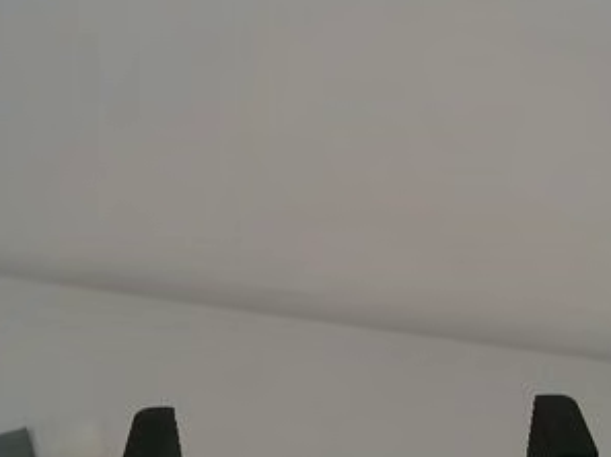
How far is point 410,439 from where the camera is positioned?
0.37 meters

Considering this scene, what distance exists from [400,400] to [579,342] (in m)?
0.11

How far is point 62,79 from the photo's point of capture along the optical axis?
474mm

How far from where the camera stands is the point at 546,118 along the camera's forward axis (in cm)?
39.8

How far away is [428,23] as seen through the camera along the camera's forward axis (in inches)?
15.61

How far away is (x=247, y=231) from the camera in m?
0.48

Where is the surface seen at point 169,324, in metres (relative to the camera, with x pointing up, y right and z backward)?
(-0.056, -0.078, -0.467)

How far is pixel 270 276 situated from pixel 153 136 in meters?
0.10

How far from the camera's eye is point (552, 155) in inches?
15.90

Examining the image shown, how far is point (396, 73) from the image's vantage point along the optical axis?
412 mm

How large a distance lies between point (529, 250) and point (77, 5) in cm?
27.3

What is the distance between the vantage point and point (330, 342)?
0.45 meters

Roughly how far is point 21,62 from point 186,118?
0.332 feet

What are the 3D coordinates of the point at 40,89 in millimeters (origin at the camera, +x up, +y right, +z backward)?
(78, -152, -482)
